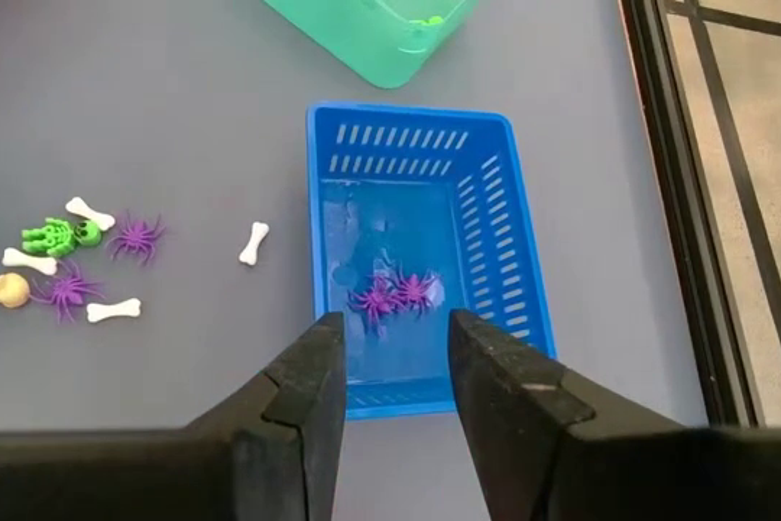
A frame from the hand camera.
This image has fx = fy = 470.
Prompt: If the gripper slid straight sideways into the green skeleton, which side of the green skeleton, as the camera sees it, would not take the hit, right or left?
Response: Left

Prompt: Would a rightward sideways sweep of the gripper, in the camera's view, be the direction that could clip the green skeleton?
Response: No

